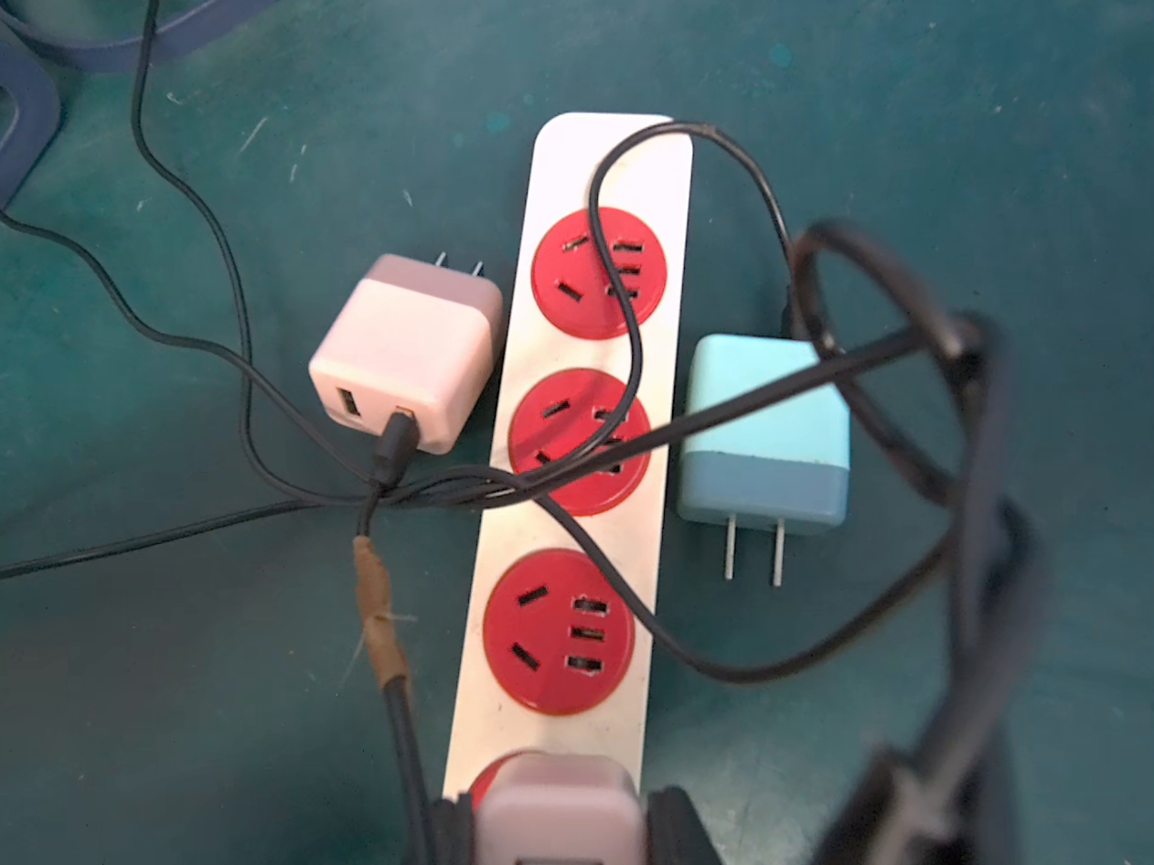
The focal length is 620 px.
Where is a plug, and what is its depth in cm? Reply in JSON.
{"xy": [417, 333], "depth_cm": 18.1}
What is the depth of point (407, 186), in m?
0.22
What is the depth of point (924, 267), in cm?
19.5
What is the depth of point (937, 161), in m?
0.20
